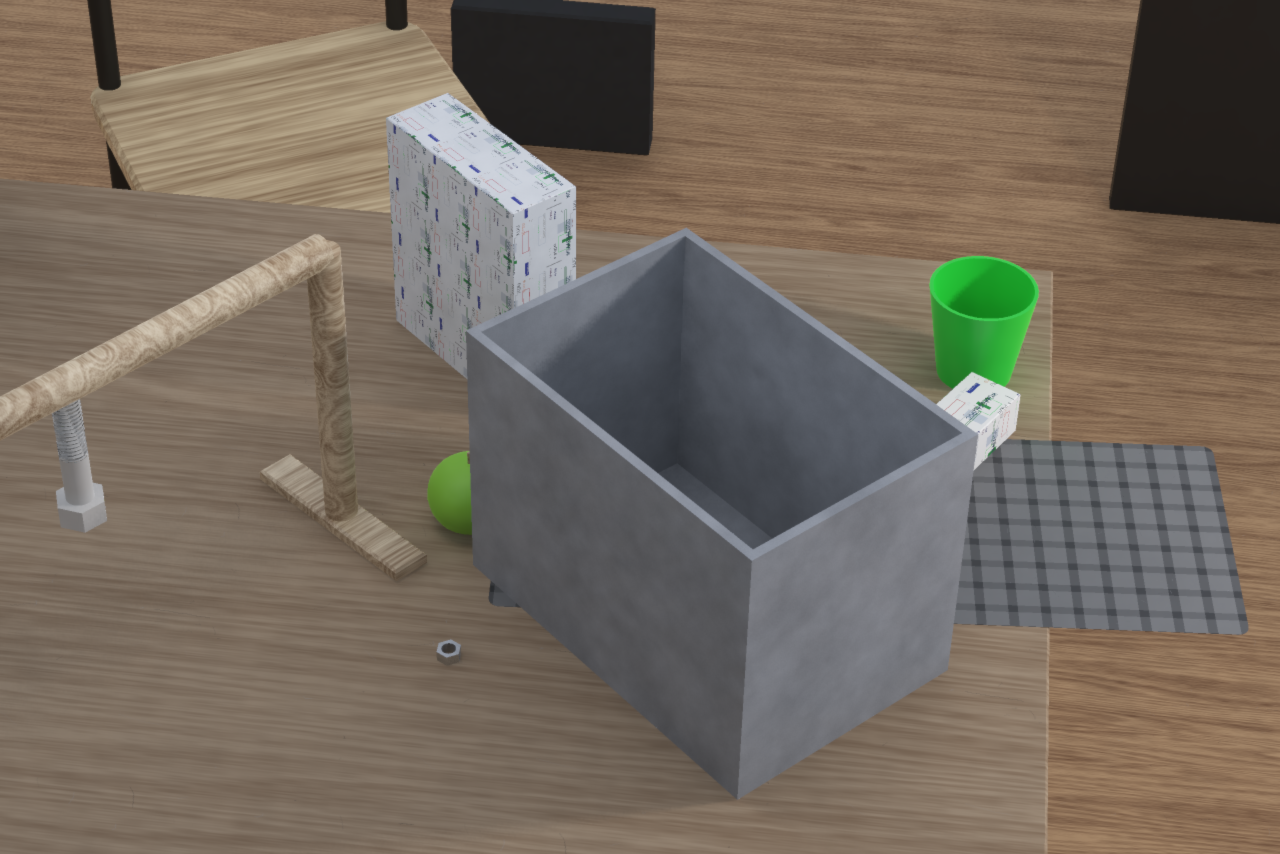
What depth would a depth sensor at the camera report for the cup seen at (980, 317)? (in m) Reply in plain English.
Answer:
About 2.16m.
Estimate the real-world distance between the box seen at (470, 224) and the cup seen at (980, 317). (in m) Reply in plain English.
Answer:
About 0.44m, straight-line.
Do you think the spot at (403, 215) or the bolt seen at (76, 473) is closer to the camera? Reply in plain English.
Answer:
The bolt seen at (76, 473), it seems.
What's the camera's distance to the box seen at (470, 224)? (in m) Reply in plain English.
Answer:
It's roughly 2.03m from the lens.
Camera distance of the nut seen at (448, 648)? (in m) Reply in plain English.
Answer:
The nut seen at (448, 648) sits about 1.89m away.
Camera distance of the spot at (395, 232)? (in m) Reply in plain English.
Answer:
Maybe 2.13m.
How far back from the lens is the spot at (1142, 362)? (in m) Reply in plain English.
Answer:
Looks like 3.64m.
